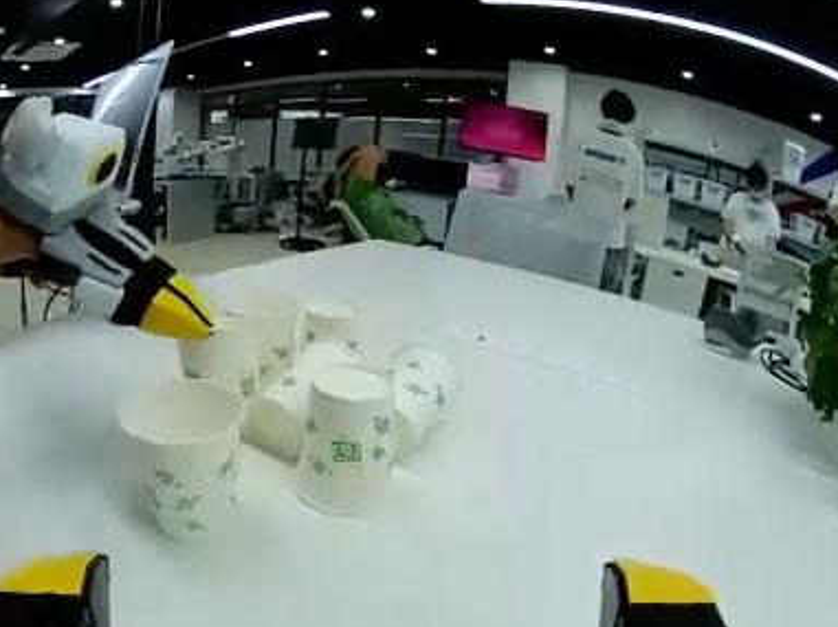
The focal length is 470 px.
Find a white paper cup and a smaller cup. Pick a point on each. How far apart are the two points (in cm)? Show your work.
White paper cup: at (273, 425), depth ≈ 34.4 cm
Smaller cup: at (225, 357), depth ≈ 33.3 cm
Gap in the image plane ≈ 6.2 cm
Depth gap = 34.4 - 33.3 = 1.1 cm
Straight-line distance = √(gap in the image plane² + depth gap²) = √(6.2² + 1.1²) = 6.3 cm
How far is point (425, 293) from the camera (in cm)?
85.3
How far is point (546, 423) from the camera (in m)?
0.434
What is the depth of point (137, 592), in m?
0.213
